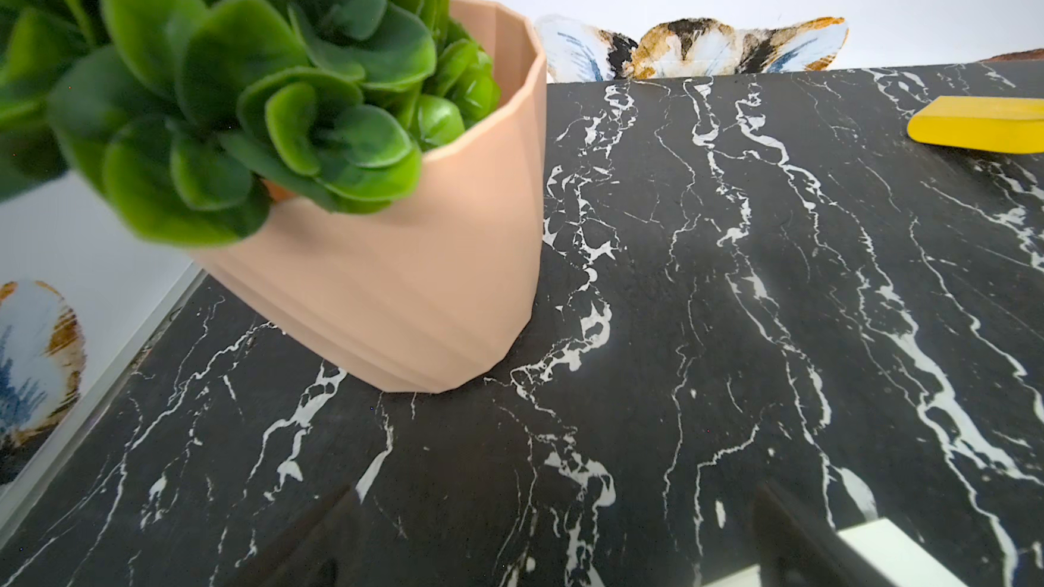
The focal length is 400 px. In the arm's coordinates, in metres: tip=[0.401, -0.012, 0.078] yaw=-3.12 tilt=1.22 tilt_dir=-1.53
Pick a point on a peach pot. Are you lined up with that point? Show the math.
Peach pot: at (401, 276)
Spot straight below the gripper: (569, 561)
Error right in the image ≈ -0.044 m
Error up in the image ≈ 0.050 m
Image right, in the arm's axes = (cos(yaw), sin(yaw)) = (cos(-3.12), sin(-3.12)) = (-1.000, -0.022)
Image up, in the arm's axes = (-sin(yaw), cos(yaw)) = (0.022, -1.000)
Move = error right · image right + error up · image up = -0.044 · (-1.000, -0.022) + 0.050 · (0.022, -1.000) = (0.045, -0.049) m
Goal = tip + move = (0.401, -0.012) + (0.045, -0.049) = (0.446, -0.061) m
Length of the move = √(0.045² + (-0.049)²) = 0.067 m
Lined up (within 0.02 m)? 0.067 ≥ 0.02, so no
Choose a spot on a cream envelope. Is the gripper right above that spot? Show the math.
Cream envelope: at (880, 542)
Spot straight below the gripper: (569, 561)
Error right in the image ≈ 0.110 m
Error up in the image ≈ 0.004 m
Image right, in the arm's axes = (cos(yaw), sin(yaw)) = (cos(-3.12), sin(-3.12)) = (-1.000, -0.022)
Image up, in the arm's axes = (-sin(yaw), cos(yaw)) = (0.022, -1.000)
Move = error right · image right + error up · image up = 0.110 · (-1.000, -0.022) + 0.004 · (0.022, -1.000) = (-0.110, -0.006) m
Goal = tip + move = (0.401, -0.012) + (-0.110, -0.006) = (0.291, -0.018) m
Length of the move = √((-0.110)² + (-0.006)²) = 0.110 m
Lined up (within 0.02 m)? 0.110 ≥ 0.02, so no
